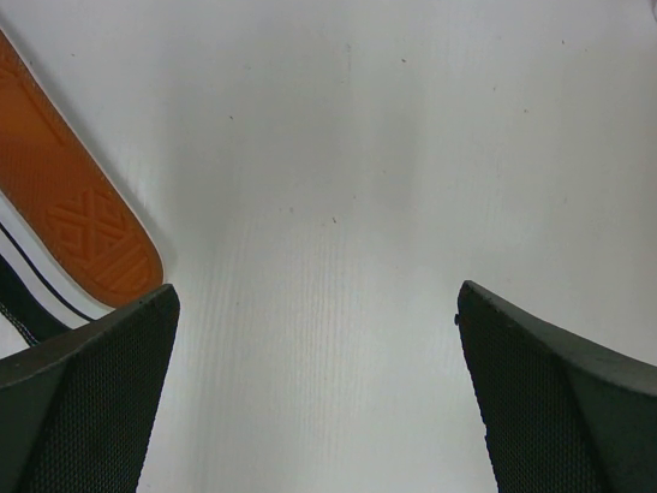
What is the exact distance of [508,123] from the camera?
32.8 centimetres

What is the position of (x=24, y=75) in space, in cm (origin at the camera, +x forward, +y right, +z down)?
(22.9, -15.3, -8.6)

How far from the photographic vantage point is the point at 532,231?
0.34 metres

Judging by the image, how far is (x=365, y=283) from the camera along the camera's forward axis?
1.024 feet

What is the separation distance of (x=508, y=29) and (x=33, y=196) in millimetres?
307

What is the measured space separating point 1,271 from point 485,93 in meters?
0.30

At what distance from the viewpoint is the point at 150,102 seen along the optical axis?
10.29 inches

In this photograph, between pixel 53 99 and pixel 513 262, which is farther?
pixel 513 262

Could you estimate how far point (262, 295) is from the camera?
0.29 metres

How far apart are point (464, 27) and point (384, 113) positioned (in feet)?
0.27

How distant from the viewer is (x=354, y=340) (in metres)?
0.32

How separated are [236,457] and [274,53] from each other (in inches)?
9.95

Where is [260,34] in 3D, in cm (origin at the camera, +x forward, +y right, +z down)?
(27.4, -4.1, -12.5)

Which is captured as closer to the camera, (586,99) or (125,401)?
(125,401)

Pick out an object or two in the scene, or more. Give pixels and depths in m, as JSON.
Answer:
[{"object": "black shoe", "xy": [30, 166], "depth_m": 0.208}]

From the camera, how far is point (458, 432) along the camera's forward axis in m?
0.35

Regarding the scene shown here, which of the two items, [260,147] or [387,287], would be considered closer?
[260,147]

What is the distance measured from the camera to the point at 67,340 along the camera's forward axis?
0.10 meters
